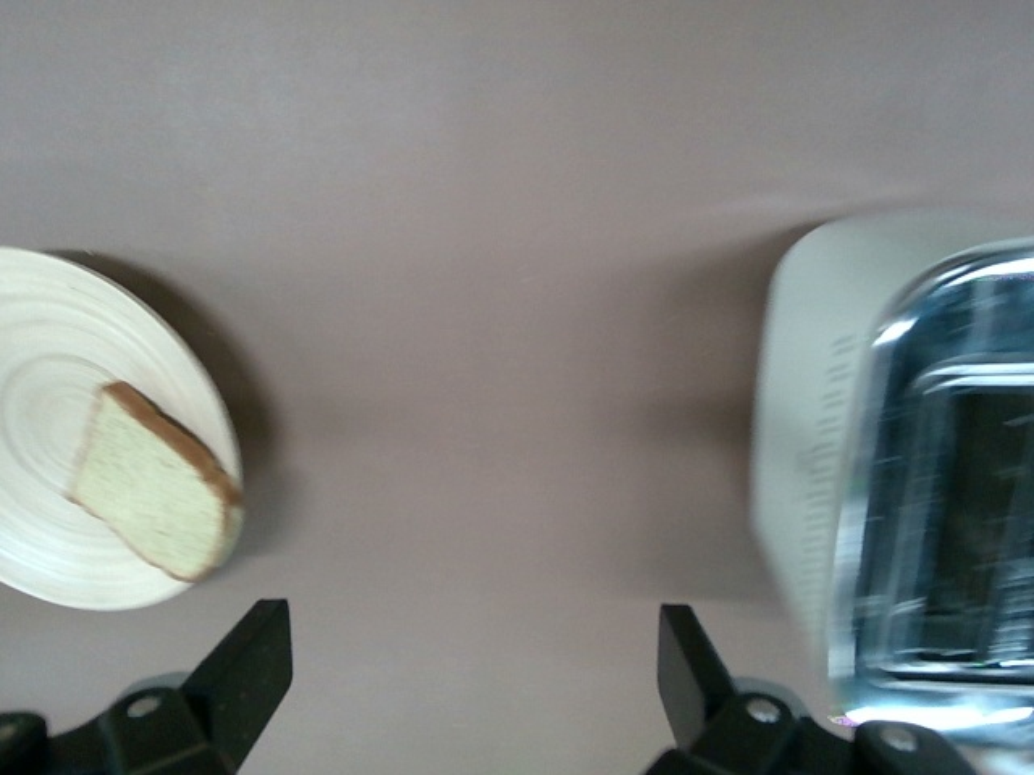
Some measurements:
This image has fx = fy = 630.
Hey, how would you shift the bread at <149, 480> so it ends up where the plate at <76, 331> is? Use the camera's left/right, up/down and forward/back.
(A) left 2.0 inches / down 4.4 inches / back 0.3 inches
(B) right 2.0 inches / down 4.4 inches / back 0.3 inches
(C) right 2.0 inches / up 4.4 inches / back 0.3 inches
(D) left 2.0 inches / up 4.4 inches / back 0.3 inches
(D) left 2.0 inches / up 4.4 inches / back 0.3 inches

Is the bread over 8 inches across?
(A) No
(B) Yes
(A) No

